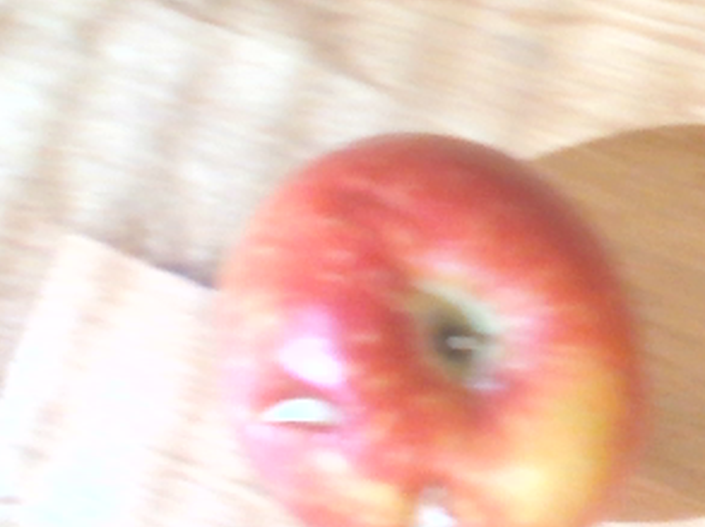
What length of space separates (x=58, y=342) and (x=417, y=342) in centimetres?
9.3

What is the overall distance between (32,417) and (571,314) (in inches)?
4.47

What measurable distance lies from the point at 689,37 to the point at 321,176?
9.7cm

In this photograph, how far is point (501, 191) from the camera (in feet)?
0.704

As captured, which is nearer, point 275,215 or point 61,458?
point 275,215

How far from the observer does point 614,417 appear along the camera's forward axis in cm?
21.3

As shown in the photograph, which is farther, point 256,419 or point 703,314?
point 703,314

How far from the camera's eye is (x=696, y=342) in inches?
10.67

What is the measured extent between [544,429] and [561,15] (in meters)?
0.101

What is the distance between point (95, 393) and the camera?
27.5cm

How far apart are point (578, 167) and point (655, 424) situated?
1.92 inches

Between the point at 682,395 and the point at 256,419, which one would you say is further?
the point at 682,395

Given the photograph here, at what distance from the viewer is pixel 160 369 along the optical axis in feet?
0.903

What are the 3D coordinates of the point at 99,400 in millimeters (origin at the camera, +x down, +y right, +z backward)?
(25, -47, -275)

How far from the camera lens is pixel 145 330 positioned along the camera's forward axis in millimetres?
276

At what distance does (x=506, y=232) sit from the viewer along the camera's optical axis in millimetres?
211

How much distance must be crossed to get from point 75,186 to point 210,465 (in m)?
0.059

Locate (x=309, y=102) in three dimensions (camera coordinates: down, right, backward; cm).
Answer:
(-3.1, -0.8, -28.0)

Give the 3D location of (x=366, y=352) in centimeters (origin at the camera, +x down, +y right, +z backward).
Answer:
(1.3, 0.2, -20.8)

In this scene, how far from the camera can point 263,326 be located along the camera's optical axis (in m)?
0.214

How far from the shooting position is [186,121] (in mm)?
281
